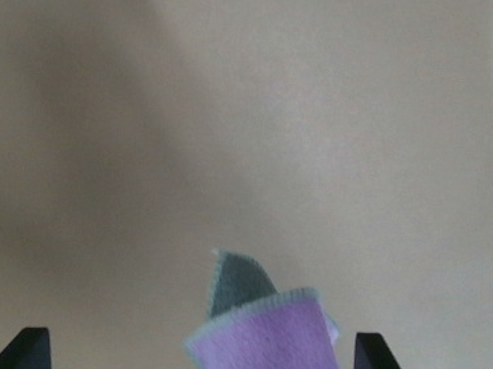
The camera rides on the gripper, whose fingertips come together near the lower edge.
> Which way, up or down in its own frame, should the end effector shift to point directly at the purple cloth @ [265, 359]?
down
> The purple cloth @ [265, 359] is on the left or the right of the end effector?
right
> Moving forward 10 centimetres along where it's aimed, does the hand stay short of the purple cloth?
no
